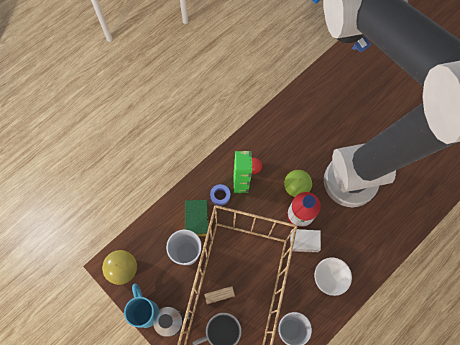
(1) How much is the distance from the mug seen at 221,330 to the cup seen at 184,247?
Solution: 0.7 feet
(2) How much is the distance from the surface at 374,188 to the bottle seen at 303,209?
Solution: 0.8 feet
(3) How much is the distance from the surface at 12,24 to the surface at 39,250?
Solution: 3.7 feet
